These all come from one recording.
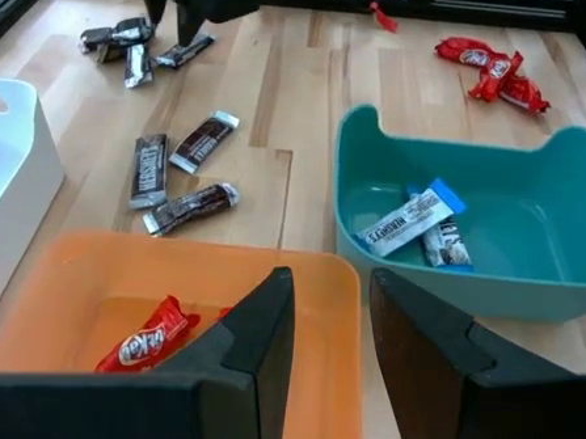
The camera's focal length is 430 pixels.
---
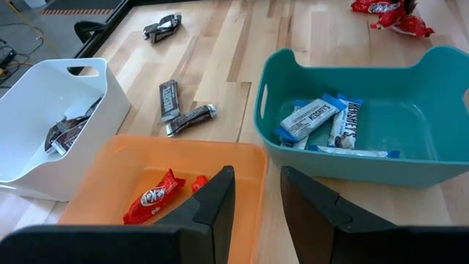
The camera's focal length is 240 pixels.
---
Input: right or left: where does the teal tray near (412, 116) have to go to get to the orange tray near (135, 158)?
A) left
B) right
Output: A
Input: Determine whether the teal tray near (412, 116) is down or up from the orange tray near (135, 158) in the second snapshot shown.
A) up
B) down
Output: A
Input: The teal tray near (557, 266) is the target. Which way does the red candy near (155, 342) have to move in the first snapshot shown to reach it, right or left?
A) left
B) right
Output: B
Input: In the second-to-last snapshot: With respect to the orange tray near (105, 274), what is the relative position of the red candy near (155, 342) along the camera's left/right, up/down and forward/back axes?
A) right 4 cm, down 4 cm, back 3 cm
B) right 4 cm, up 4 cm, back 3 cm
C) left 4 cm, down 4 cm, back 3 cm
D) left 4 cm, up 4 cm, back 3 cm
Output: A
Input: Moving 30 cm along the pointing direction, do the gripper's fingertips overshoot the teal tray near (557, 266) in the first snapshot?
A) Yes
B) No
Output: A
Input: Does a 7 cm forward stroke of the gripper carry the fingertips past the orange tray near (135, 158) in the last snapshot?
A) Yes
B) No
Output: B
